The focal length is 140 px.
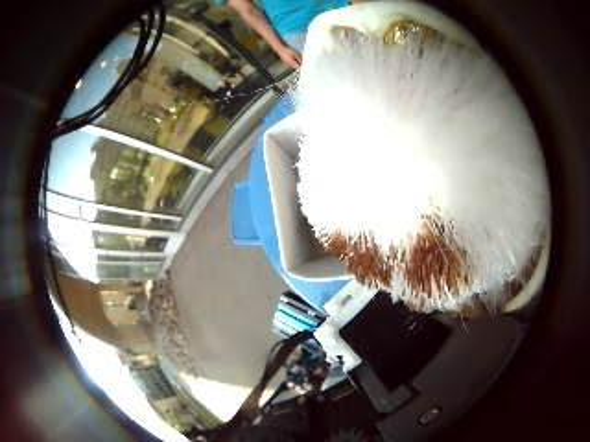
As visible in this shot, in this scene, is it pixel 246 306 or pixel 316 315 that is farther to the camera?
pixel 246 306

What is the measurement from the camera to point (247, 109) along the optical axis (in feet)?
4.28

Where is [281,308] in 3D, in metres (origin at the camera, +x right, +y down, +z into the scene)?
(-0.053, 0.339, 0.462)

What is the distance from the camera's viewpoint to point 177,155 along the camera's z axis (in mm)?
1172

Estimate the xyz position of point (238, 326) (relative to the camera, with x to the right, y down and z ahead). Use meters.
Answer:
(-0.748, 1.451, 1.465)

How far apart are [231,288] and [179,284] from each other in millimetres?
2027

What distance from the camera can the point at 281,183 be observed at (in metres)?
0.31

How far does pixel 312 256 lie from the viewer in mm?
345

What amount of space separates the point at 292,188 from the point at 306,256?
6.83 inches

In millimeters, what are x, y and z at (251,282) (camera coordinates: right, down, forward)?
(-484, 726, 1428)

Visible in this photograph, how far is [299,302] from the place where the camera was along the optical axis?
440 millimetres

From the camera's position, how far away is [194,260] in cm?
203.3

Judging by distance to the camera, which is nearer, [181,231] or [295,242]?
[295,242]

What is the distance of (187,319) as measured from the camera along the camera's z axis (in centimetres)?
219.4

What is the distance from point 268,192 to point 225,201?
1.52 m

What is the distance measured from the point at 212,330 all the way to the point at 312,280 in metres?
2.76

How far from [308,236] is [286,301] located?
27.7 centimetres

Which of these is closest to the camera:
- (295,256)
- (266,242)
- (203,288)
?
(295,256)

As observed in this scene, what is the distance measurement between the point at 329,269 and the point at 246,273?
148.3 centimetres

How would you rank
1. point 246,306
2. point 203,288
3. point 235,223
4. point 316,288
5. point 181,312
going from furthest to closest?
point 181,312, point 203,288, point 246,306, point 235,223, point 316,288

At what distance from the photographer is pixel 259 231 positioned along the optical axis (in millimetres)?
487

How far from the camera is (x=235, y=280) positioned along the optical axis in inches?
60.76

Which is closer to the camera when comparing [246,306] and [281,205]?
[281,205]
